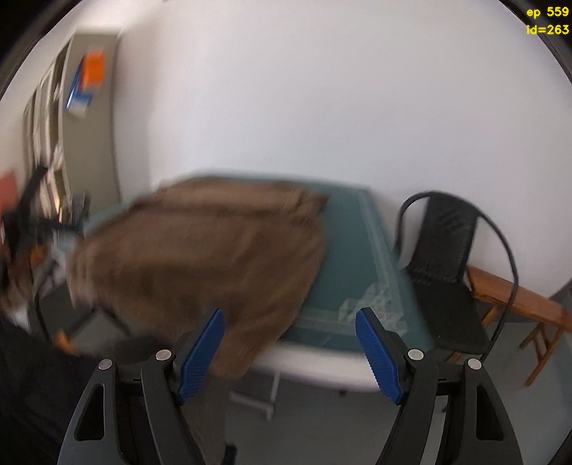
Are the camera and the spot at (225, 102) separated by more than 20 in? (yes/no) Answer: yes
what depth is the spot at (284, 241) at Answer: approx. 14.2 in
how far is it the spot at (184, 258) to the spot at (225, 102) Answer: approx. 32.8 in
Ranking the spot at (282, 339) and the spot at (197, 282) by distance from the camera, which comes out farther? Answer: the spot at (197, 282)
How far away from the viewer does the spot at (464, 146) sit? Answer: approx. 24.9 in
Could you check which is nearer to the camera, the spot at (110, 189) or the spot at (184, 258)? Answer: the spot at (184, 258)
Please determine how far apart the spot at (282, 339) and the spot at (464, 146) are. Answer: approx. 39.6 in
